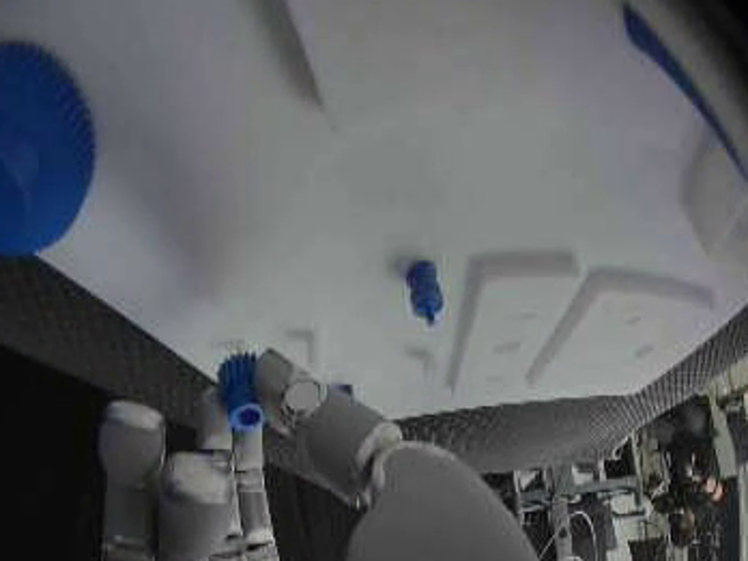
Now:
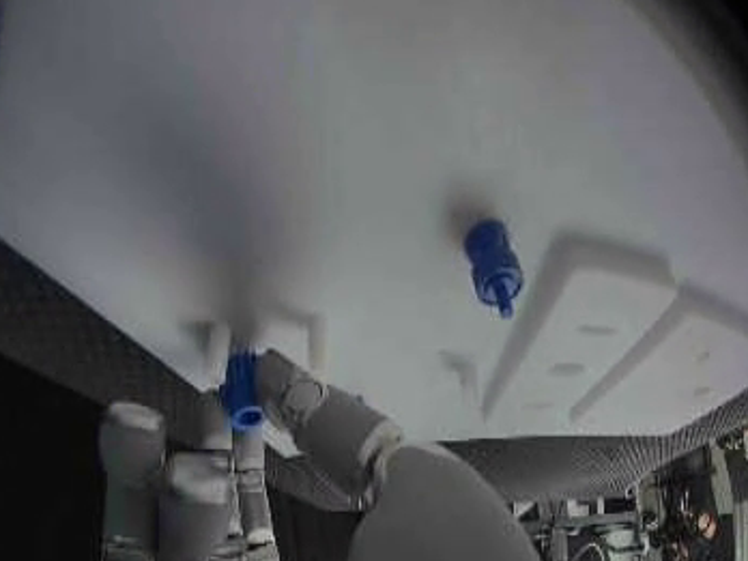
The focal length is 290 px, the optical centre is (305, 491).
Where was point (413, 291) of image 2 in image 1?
[377, 308]
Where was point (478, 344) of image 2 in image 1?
[432, 337]
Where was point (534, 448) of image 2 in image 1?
[508, 415]
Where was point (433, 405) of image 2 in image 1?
[408, 384]
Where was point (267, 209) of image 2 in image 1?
[275, 270]
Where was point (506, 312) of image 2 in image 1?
[432, 322]
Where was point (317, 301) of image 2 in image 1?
[310, 321]
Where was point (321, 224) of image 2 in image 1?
[310, 276]
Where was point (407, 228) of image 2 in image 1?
[366, 272]
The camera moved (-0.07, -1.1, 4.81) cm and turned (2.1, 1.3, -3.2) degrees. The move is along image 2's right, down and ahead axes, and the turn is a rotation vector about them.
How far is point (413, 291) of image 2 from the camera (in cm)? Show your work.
Same point in image 1: (377, 308)
Lens distortion: too large to triangulate
Depth ~ 8.8 cm
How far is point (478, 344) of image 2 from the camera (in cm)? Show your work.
Same point in image 1: (432, 337)
Lens distortion: too large to triangulate
Depth ~ 10.8 cm
